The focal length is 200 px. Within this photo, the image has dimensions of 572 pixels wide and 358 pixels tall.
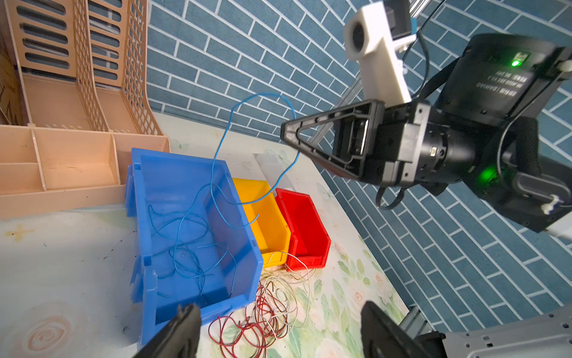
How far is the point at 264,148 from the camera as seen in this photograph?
73.3 centimetres

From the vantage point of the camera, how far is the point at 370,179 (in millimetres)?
161

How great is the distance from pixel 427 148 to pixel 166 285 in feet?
1.219

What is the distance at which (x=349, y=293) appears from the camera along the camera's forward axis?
0.523 metres

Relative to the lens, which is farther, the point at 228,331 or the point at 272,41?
the point at 272,41

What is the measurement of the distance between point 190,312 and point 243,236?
9.49 inches

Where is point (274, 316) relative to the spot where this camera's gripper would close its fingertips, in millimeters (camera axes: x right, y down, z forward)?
(-9, 164, 275)

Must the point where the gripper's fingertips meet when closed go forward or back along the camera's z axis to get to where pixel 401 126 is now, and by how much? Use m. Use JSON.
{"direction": "forward", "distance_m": 0.054}

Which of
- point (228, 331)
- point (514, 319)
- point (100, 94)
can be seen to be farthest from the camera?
point (514, 319)

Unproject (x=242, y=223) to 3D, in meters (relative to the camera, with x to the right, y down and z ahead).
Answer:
(-0.060, 0.049, 0.327)

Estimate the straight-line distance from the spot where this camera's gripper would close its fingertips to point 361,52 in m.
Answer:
0.190

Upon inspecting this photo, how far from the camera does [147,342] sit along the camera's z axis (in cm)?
6.2

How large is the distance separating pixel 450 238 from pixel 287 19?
747 mm

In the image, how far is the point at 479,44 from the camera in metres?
0.164

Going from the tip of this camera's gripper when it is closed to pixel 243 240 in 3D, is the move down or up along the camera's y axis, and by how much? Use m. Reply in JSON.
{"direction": "down", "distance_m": 0.023}

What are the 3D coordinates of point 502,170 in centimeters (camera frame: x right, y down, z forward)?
(19.5, -1.8, 17.5)

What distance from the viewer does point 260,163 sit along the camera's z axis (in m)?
0.652

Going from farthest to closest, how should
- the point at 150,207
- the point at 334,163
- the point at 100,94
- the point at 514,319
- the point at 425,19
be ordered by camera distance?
the point at 425,19 > the point at 514,319 > the point at 100,94 > the point at 150,207 > the point at 334,163

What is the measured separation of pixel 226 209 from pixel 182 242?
0.317 ft

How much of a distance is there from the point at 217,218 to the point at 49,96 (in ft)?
1.305

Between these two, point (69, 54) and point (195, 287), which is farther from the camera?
point (69, 54)

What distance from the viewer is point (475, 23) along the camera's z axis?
0.556 meters

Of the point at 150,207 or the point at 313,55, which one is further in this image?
the point at 313,55

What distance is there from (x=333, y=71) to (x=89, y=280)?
2.672 ft

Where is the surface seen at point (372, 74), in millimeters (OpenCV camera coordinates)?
(82, -97, 177)

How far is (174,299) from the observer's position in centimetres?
30.3

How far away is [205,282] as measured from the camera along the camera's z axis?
13.47 inches
